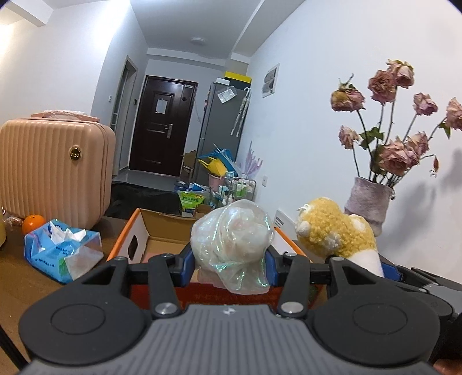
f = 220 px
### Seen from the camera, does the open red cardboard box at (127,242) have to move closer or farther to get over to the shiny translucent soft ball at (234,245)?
Closer

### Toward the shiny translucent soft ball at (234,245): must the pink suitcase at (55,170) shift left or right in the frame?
Right

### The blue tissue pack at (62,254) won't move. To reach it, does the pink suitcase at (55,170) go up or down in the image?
Down

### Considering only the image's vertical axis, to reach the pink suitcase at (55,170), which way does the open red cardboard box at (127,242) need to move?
Up

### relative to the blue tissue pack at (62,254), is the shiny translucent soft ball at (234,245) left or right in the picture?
Right

